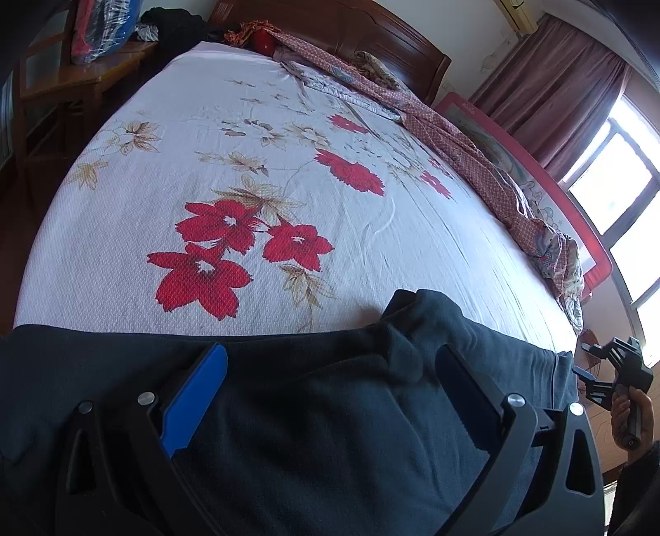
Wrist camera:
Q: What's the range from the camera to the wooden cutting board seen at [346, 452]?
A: I can't answer that: there isn't a wooden cutting board in the photo.
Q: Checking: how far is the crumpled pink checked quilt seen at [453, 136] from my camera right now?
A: I'd estimate 86.8 centimeters.
